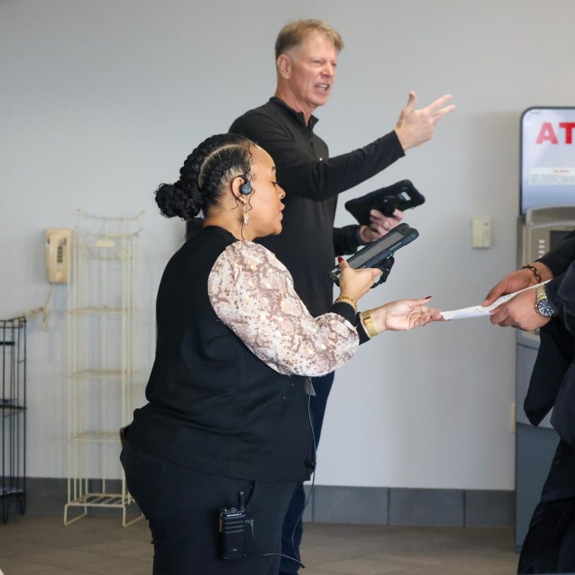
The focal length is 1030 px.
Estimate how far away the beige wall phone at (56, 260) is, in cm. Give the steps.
Edge pixels: (58, 228), (58, 284)
Physical span parallel to the image plane: about 26.6 cm
Span in pixels = 284 - 228 = 56 px
Distance = focal length * physical span / span in pixels = 1030 * 26.6 / 56 = 489.2 cm
